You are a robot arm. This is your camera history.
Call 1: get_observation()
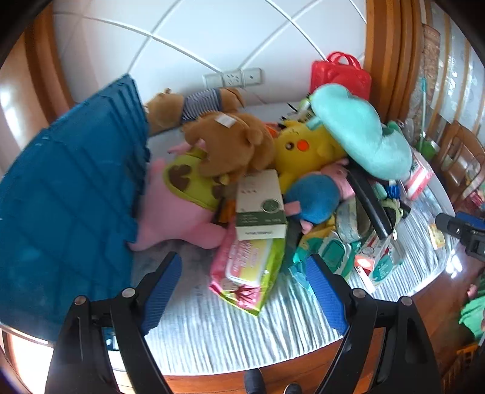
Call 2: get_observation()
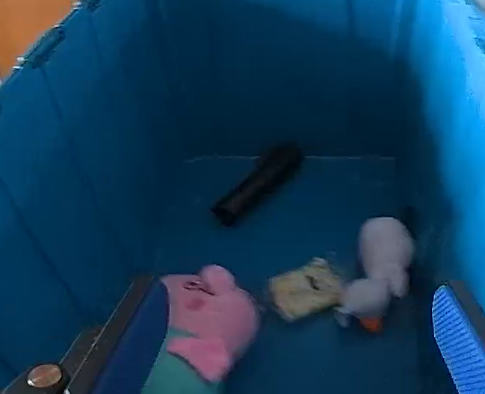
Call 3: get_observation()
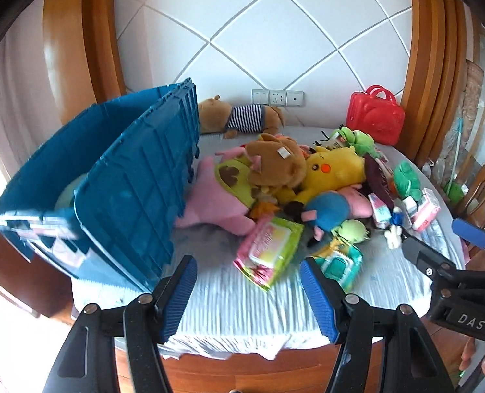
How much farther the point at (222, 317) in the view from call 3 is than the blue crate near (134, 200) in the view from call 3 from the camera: 10 cm.
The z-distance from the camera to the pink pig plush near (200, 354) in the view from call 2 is 39 cm.
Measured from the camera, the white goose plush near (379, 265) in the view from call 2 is 47 cm away.
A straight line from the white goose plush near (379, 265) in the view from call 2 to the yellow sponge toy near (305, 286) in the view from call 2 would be 8 cm long.
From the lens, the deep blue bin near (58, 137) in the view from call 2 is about 39 cm away.
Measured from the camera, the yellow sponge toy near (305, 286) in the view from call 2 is 49 cm away.
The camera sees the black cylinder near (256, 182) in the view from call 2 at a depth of 61 cm.
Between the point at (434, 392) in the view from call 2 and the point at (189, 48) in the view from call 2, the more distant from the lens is the point at (189, 48) in the view from call 2.
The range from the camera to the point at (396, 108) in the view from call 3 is 68 cm.
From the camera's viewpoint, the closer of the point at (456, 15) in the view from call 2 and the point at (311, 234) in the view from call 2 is the point at (456, 15) in the view from call 2.
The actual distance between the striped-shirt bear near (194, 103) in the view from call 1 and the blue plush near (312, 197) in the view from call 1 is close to 57 cm.
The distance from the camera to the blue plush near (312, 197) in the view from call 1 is 32 cm.
